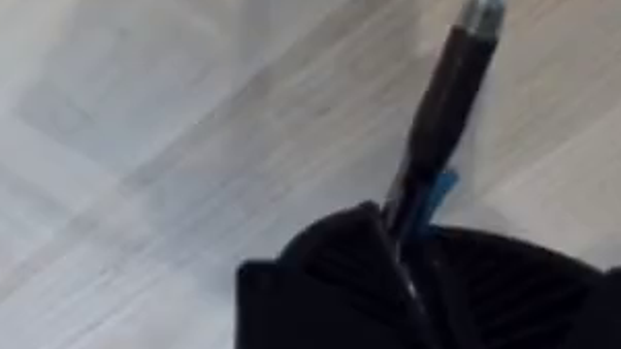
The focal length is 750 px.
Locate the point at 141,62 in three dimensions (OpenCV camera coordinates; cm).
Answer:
(-5.7, -3.8, 24.9)

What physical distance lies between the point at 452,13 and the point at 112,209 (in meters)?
0.137

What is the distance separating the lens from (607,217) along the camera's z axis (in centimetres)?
30.0

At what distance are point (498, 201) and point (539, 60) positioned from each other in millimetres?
54

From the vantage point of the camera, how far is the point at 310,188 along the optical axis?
0.912 ft

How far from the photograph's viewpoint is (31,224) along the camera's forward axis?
0.269 metres

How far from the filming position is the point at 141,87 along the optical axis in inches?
9.95

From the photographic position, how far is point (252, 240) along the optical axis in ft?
0.930

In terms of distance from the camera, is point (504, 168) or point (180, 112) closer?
point (180, 112)

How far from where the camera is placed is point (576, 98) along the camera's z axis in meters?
0.277

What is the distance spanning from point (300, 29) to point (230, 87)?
31mm

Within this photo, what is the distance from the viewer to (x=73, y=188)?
0.265 metres

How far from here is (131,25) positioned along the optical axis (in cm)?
24.3

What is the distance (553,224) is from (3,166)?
20.6 cm

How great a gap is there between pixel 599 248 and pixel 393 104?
105mm

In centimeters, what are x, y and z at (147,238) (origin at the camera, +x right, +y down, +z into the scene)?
(-6.2, 2.4, 27.8)

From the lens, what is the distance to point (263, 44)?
0.829ft

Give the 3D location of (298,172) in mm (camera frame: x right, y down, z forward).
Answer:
(-5, -1, 274)

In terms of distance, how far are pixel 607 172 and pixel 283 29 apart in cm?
13.3
